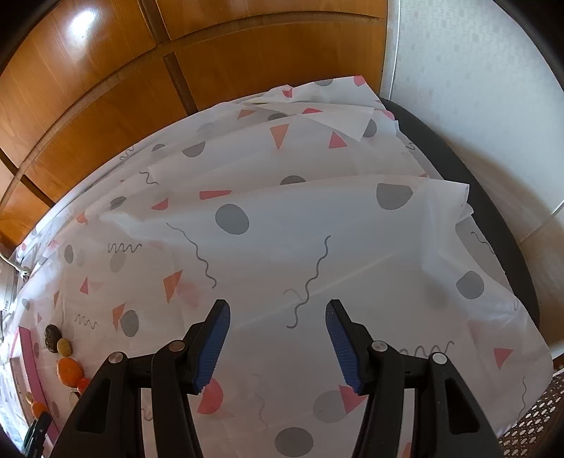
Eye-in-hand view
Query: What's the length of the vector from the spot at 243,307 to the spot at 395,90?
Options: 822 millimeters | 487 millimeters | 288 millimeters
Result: 487 millimeters
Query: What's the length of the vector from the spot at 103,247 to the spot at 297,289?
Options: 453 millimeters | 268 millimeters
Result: 268 millimeters
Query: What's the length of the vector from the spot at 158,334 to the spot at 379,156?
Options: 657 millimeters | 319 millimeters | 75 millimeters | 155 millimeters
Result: 319 millimeters
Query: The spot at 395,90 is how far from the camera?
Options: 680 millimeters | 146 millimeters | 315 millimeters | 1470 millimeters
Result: 315 millimeters
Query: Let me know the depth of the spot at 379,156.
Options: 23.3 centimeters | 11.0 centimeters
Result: 23.3 centimeters
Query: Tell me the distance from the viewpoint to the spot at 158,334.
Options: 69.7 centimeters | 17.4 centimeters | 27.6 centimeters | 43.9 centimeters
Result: 17.4 centimeters
